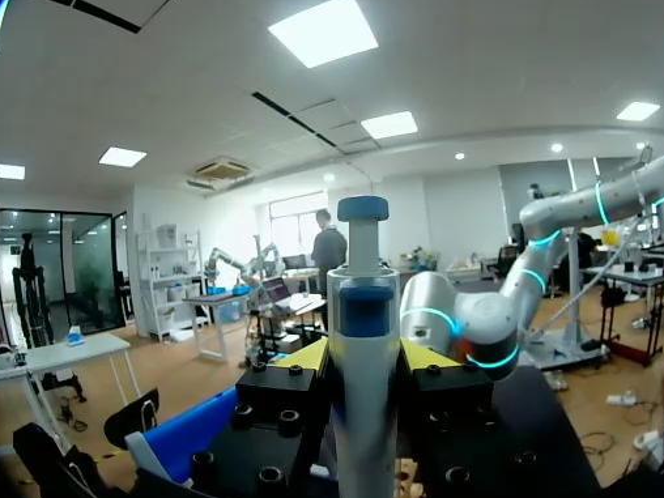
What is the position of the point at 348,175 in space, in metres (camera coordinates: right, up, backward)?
(0.287, 1.333, -4.942)

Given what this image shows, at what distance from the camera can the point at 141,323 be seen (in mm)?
3828

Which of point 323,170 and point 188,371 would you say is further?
point 323,170

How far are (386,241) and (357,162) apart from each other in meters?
1.783

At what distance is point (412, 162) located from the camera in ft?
14.559

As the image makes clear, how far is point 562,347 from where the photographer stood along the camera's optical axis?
1.701 metres

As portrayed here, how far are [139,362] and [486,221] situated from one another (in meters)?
6.149

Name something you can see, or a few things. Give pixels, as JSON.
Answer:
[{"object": "pipette", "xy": [364, 407]}]

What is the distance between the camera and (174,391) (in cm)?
209.1

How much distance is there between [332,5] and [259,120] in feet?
5.599

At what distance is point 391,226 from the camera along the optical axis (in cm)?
534.1

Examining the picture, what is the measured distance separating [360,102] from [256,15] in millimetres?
1541

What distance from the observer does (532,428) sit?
1.295 ft

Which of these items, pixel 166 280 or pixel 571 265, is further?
pixel 166 280

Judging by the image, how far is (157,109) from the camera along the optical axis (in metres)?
2.005

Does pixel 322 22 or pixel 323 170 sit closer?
pixel 322 22

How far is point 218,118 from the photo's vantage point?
8.124 feet

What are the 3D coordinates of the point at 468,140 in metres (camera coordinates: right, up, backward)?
(1.905, 1.536, -3.365)
